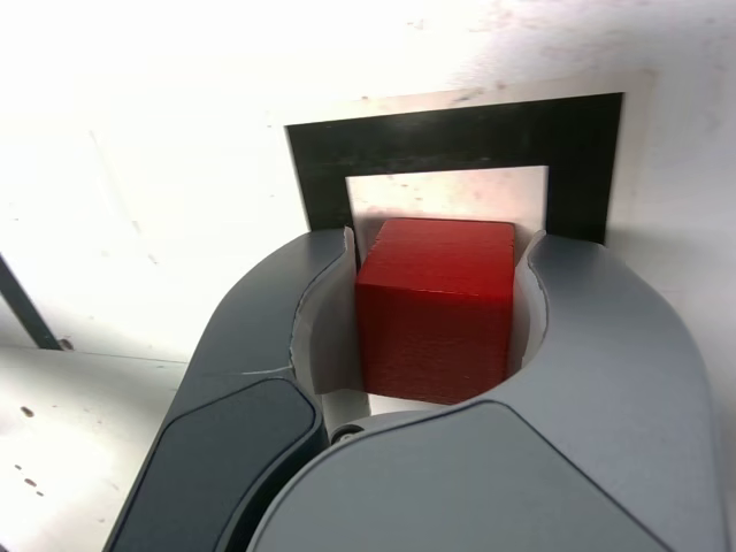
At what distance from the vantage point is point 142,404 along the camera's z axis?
26.0 centimetres

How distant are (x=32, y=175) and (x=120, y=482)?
0.244 meters

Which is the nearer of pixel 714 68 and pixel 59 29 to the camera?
pixel 714 68

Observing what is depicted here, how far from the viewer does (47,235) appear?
8.00 inches

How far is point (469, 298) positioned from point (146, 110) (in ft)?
0.420

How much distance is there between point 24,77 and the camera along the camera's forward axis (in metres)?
0.161

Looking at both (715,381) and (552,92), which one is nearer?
(552,92)

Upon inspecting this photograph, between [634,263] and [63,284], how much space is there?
0.245 m

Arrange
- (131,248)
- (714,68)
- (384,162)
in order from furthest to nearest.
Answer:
(131,248) → (384,162) → (714,68)

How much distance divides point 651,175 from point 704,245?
1.09 inches

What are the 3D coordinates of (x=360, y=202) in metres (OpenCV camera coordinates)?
(-0.001, -0.025, 0.152)

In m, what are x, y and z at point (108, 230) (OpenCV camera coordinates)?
(-0.110, -0.020, 0.191)

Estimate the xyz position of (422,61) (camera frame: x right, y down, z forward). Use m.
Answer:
(0.016, -0.059, 0.123)

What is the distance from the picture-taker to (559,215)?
13.6cm

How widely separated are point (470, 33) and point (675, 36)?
48 mm

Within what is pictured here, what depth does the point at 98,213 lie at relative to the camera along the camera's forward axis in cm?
18.7

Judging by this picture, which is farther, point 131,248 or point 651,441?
point 131,248

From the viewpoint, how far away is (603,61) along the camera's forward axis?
0.367 ft

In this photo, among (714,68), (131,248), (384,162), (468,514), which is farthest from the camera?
(131,248)

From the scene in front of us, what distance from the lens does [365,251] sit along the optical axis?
0.161m

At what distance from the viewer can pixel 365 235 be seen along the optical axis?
15.8 centimetres

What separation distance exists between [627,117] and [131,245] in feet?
0.615

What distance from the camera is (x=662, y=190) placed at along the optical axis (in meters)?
0.124
